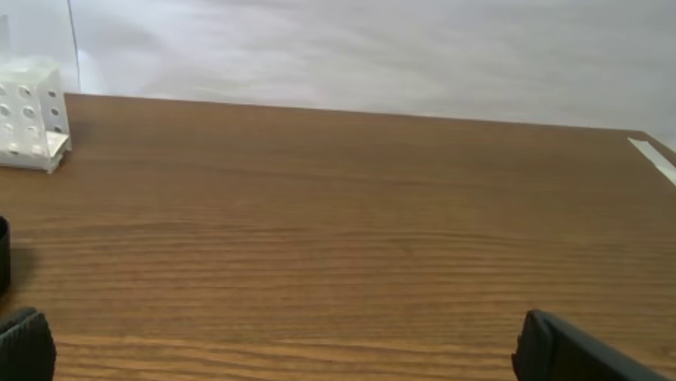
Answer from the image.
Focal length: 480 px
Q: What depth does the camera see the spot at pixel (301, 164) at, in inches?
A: roughly 20.3in
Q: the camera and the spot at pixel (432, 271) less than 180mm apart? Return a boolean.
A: false
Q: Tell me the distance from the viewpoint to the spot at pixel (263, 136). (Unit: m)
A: roughly 0.557m
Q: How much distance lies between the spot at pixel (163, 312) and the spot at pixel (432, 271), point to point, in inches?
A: roughly 8.4in
